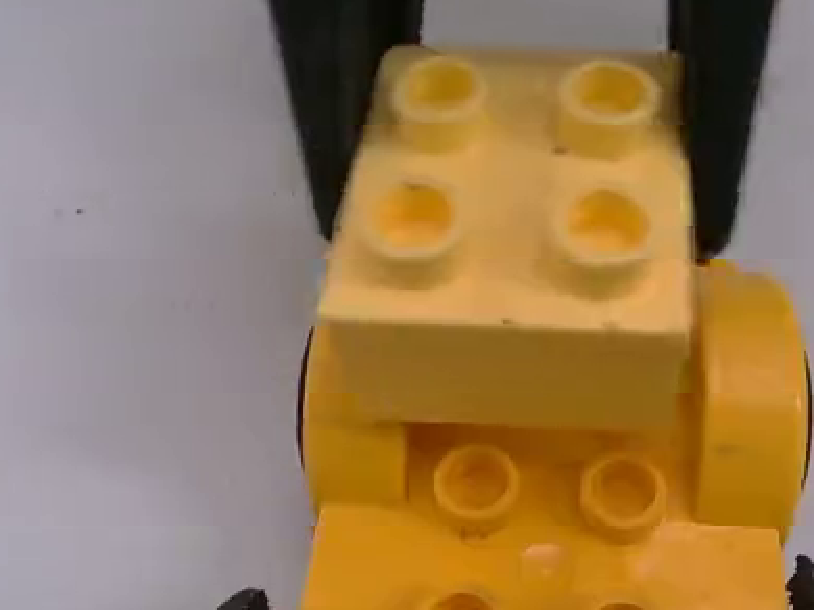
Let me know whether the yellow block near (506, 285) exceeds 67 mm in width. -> No
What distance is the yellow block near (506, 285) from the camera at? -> That's 74 mm.
